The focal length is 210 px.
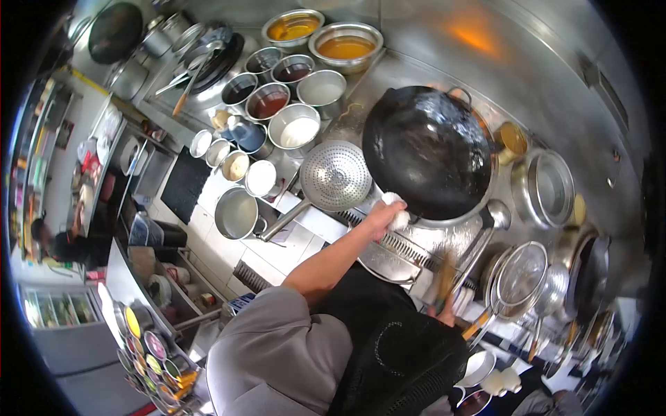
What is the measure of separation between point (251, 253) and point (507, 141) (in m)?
1.784

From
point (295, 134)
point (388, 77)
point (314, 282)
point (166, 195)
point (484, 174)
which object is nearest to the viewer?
point (314, 282)

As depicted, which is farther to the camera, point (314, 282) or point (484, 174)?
point (484, 174)

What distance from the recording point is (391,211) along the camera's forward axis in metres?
0.507

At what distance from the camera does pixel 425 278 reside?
612mm

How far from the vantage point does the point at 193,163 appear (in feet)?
5.821

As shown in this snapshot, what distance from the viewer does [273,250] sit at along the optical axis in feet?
5.141

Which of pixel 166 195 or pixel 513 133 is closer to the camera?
pixel 513 133

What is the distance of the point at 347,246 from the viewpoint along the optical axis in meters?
0.461

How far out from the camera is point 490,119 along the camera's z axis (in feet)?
2.404

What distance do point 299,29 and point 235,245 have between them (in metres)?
1.605

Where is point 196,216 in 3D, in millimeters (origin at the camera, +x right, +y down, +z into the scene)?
(-1299, 98, 1737)

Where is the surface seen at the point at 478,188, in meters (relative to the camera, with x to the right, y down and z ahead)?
(0.485, -0.061, 0.587)

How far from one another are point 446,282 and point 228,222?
99.2 cm

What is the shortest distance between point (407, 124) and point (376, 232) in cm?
40.3

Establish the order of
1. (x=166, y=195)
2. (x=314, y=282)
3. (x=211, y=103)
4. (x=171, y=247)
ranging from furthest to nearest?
(x=166, y=195)
(x=171, y=247)
(x=211, y=103)
(x=314, y=282)

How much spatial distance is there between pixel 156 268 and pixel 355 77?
1613mm

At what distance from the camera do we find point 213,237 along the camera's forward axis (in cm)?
168.1

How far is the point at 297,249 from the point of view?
5.050ft

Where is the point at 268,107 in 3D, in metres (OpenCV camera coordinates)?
(-0.255, -0.397, 0.764)

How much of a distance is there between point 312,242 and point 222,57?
1365mm

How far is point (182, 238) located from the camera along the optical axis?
161.7cm
